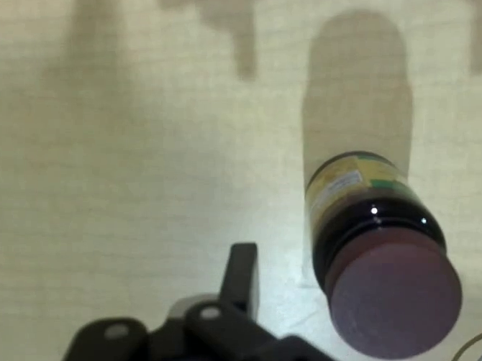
<question>how wide would u say the dark reddish-brown round lid is
Report lengths in inches.</question>
<answer>1.5 inches</answer>
<question>the depth at the dark reddish-brown round lid? Report lengths in inches.</question>
<answer>6.2 inches</answer>
